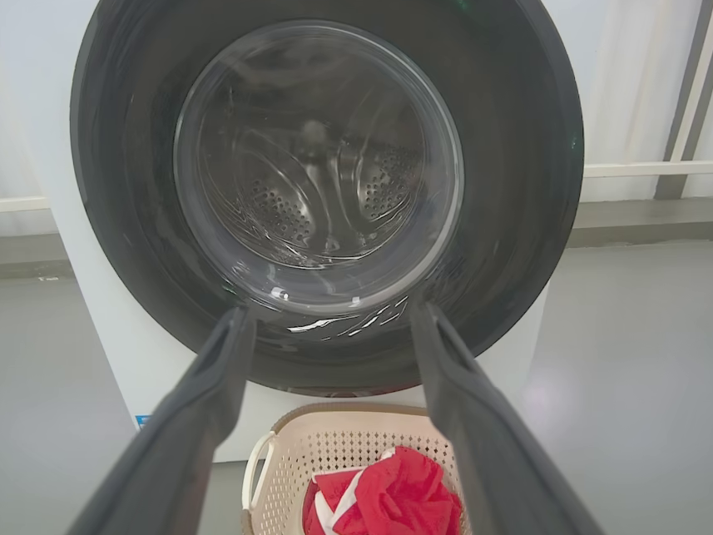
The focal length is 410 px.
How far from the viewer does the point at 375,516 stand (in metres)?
0.42

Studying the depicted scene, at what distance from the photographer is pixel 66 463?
64.8 cm

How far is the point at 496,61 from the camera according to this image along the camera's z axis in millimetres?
366

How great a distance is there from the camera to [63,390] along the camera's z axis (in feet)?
2.61

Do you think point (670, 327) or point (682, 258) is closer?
point (670, 327)

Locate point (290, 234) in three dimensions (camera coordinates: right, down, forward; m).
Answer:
(-0.084, -0.042, 0.517)

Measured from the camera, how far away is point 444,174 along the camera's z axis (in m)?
0.45

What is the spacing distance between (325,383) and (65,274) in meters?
1.11

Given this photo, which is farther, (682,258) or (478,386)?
(682,258)

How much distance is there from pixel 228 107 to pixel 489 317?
1.177 feet

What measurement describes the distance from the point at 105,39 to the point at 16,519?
67.8cm

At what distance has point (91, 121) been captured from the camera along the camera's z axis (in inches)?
13.99

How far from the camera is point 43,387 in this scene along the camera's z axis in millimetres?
806

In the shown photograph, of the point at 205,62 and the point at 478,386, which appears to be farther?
the point at 205,62

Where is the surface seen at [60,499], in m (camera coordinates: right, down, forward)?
(-0.450, 0.355, 0.592)

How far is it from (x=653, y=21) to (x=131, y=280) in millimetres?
1639

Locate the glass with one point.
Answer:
(316, 168)

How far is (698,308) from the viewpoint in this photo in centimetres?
101.1
